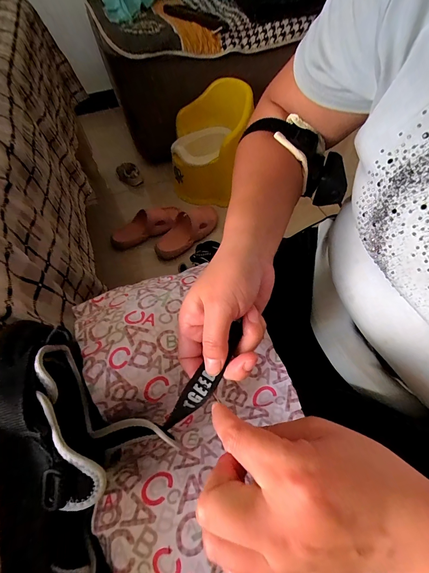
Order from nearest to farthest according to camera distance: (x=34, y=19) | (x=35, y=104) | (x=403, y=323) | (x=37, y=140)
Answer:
(x=403, y=323), (x=37, y=140), (x=35, y=104), (x=34, y=19)

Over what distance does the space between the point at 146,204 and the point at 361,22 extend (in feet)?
3.361

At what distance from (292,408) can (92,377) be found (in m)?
0.173

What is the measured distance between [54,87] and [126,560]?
882 millimetres

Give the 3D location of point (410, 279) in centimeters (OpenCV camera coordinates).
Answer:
(13.2, -0.5, 18.2)

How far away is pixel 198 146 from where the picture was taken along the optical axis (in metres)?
1.016

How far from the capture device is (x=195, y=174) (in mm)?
983

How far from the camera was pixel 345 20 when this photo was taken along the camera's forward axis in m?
0.206

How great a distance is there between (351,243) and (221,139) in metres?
0.964

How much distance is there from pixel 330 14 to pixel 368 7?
1.73 inches

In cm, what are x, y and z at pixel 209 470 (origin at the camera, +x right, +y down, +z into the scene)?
(-0.4, 13.9, 20.4)

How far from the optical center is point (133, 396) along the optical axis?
227mm

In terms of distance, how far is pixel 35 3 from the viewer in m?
0.610

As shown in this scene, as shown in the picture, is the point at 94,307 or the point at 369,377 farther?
the point at 94,307

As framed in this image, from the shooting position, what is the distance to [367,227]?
20.3 centimetres

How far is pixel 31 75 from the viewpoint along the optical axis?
0.528m

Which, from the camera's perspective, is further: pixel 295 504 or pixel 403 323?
pixel 403 323

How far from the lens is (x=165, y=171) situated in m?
1.118

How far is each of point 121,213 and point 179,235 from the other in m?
0.325

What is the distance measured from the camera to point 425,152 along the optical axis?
0.161 metres

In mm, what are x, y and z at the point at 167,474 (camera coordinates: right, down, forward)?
(-35, 143, 205)

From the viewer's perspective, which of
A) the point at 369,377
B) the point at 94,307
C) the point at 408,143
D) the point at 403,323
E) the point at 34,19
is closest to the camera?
the point at 408,143

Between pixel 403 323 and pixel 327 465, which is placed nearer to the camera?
pixel 327 465
